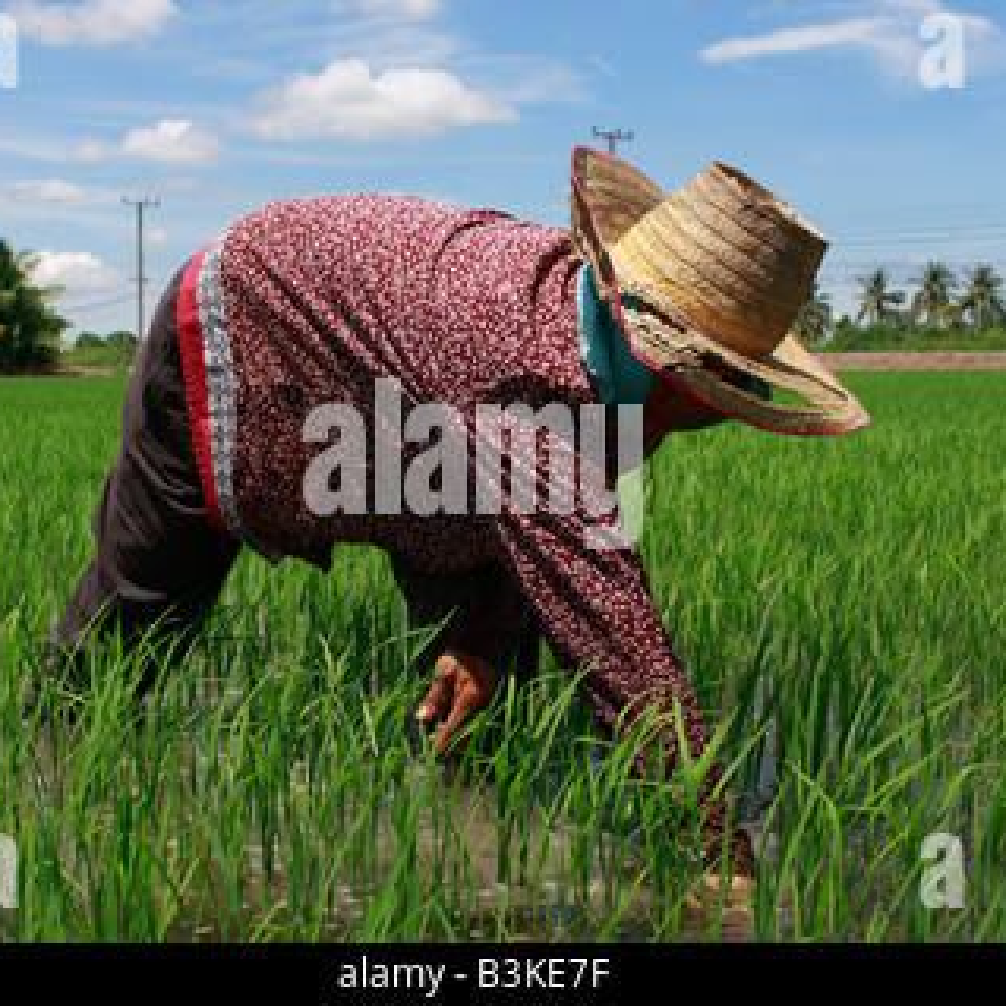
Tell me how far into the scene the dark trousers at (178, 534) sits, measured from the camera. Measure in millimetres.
2393 mm.
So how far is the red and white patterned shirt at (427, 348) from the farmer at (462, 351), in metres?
0.066 m.
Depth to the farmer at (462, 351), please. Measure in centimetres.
209.1 cm.
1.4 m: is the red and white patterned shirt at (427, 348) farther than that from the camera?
Yep.
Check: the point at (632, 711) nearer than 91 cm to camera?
Nope.
